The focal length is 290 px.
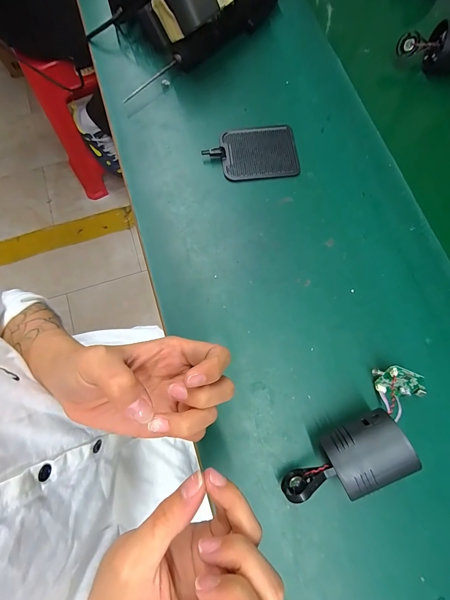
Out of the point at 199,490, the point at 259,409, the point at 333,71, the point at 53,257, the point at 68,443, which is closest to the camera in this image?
the point at 199,490

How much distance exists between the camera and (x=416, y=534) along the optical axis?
27.7 cm

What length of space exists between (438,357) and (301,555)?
0.802ft

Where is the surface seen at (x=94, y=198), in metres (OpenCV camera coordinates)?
(-0.576, -0.447, 1.269)

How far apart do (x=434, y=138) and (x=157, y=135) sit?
0.514 metres

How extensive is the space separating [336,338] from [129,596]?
266 millimetres

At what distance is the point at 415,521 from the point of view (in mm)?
281

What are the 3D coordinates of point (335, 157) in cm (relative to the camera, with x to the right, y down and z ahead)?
(14.8, -19.2, 38.7)

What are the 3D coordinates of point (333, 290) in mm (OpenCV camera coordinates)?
(126, -11, 334)

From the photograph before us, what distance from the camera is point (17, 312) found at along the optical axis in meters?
0.311

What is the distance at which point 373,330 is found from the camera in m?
0.320

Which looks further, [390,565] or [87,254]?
[87,254]

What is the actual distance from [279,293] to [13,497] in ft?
0.946

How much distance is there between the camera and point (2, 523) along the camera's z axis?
19.1 cm

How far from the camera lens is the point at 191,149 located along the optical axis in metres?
0.381

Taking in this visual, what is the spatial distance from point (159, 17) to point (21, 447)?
20.83 inches

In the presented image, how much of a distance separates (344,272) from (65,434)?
33.2 cm

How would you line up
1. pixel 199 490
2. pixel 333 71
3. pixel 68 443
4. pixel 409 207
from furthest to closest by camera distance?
pixel 333 71 > pixel 409 207 > pixel 68 443 > pixel 199 490

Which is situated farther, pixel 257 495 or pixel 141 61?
pixel 141 61

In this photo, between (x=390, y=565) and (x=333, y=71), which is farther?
(x=333, y=71)

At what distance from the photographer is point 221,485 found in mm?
161

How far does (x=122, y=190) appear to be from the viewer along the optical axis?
1.232 meters

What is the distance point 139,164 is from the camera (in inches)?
14.96
